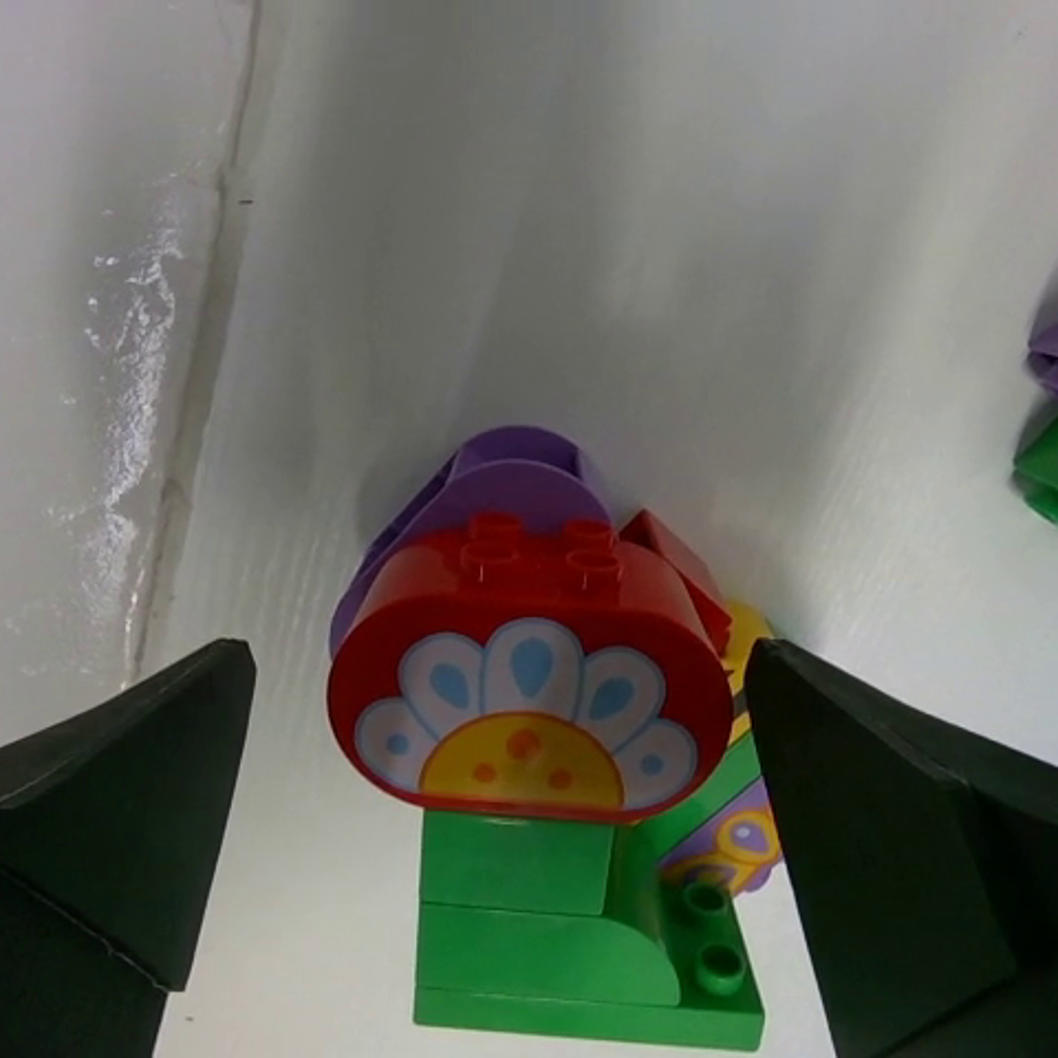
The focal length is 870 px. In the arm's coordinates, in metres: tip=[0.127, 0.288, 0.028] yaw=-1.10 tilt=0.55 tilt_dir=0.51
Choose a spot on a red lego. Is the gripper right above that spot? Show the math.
Red lego: at (523, 673)
Where the gripper would land: (495, 665)
Offset right in the picture ≈ 0.005 m
Offset up in the picture ≈ 0.006 m
Picture right, in the arm's axes = (cos(yaw), sin(yaw)) = (cos(-1.10), sin(-1.10)) = (0.454, -0.891)
Picture up, in the arm's axes = (-sin(yaw), cos(yaw)) = (0.891, 0.454)
Move = offset right × picture right + offset up × picture up = 0.005 × (0.454, -0.891) + 0.006 × (0.891, 0.454) = (0.008, -0.002) m
New position = tip + move = (0.127, 0.288) + (0.008, -0.002) = (0.135, 0.286) m
Length of the move = √(0.008² + (-0.002)²) = 0.008 m
Lined up (within 0.02 m)? 0.008 < 0.02, so yes
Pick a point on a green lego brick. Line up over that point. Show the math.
Green lego brick: at (483, 860)
Where the gripper would land: (495, 665)
Offset right in the picture ≈ -0.001 m
Offset up in the picture ≈ -0.029 m
Picture right, in the arm's axes = (cos(yaw), sin(yaw)) = (cos(-1.10), sin(-1.10)) = (0.454, -0.891)
Picture up, in the arm's axes = (-sin(yaw), cos(yaw)) = (0.891, 0.454)
Move = offset right × picture right + offset up × picture up = -0.001 × (0.454, -0.891) + (-0.029) × (0.891, 0.454) = (-0.026, -0.012) m
New position = tip + move = (0.127, 0.288) + (-0.026, -0.012) = (0.101, 0.276) m
Length of the move = √((-0.026)² + (-0.012)²) = 0.029 m
Lined up to begin with (within 0.02 m)? 0.029 ≥ 0.02, so no
